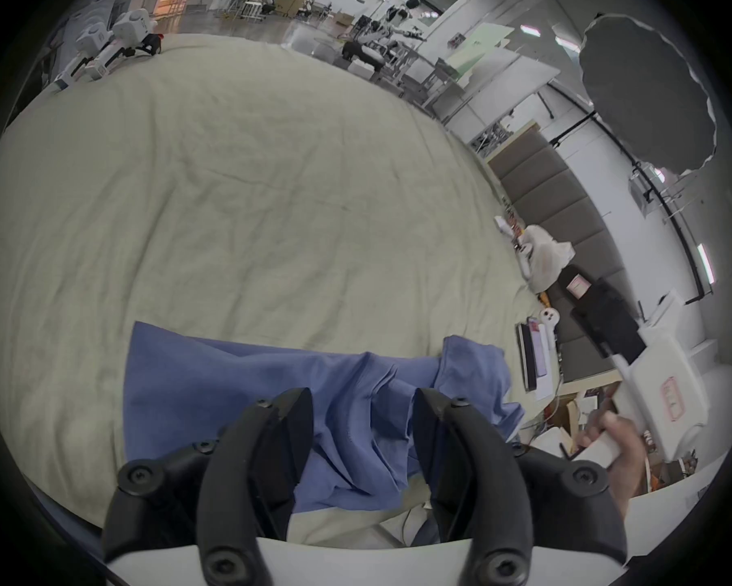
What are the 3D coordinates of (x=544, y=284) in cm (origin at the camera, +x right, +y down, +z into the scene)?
(58.0, -2.6, 60.1)

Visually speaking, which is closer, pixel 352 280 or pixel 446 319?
pixel 352 280

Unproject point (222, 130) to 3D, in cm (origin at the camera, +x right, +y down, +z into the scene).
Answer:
(-19.4, -22.0, 22.0)

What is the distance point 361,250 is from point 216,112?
0.311 m

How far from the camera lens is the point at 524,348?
43.6 centimetres

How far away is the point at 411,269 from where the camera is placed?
0.310 metres

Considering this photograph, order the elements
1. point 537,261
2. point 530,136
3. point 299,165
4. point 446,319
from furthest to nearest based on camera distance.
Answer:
point 530,136 > point 537,261 > point 446,319 > point 299,165

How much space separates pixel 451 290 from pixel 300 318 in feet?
0.799

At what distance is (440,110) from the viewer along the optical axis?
2.820 m

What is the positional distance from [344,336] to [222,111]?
1.220 feet

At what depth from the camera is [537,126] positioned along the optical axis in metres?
0.725

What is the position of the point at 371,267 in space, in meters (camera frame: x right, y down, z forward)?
(0.007, -0.031, 0.271)

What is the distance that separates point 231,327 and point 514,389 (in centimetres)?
48.1

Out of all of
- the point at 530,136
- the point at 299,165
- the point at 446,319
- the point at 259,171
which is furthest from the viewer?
the point at 530,136

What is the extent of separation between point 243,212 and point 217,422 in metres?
0.191

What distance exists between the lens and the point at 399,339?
25.6cm

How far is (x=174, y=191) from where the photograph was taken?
16.5 centimetres

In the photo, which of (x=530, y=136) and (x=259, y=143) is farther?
(x=530, y=136)

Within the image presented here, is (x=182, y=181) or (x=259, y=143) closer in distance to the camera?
(x=182, y=181)

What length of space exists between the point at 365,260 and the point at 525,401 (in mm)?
459

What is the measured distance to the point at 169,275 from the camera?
0.145 meters

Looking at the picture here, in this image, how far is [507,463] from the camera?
0.047 m

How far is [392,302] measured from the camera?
270 mm
